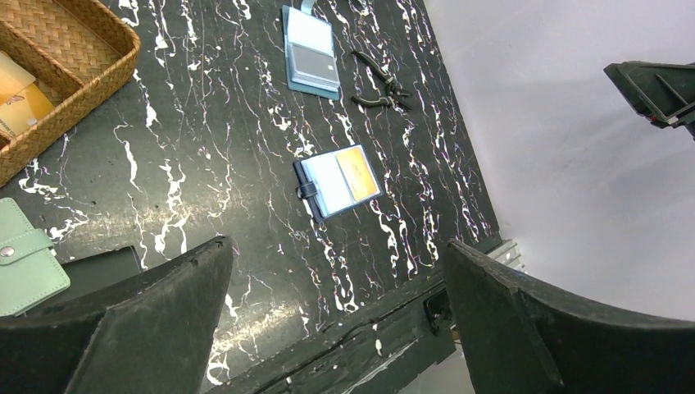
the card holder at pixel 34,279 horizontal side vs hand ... left
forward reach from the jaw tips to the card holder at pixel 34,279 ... 7 cm
